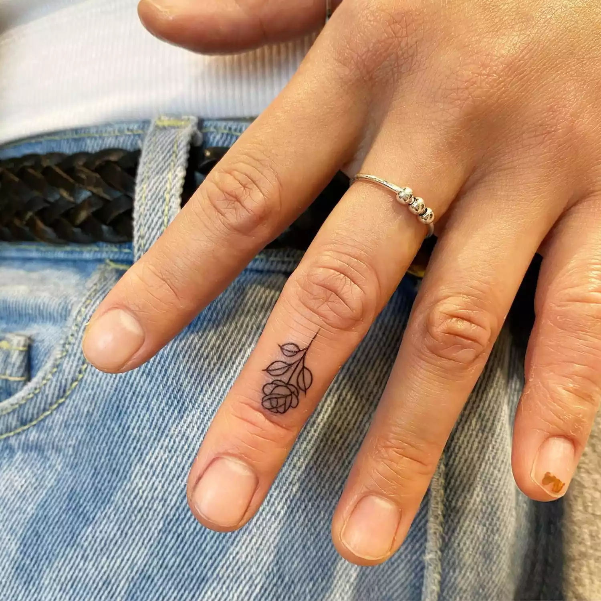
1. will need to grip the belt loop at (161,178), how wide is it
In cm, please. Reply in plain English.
It measures about 1.1 centimeters.
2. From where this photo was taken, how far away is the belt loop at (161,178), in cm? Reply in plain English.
Its depth is about 18.9 centimeters.
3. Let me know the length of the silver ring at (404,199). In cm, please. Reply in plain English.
Roughly 2.0 centimeters at its longest.
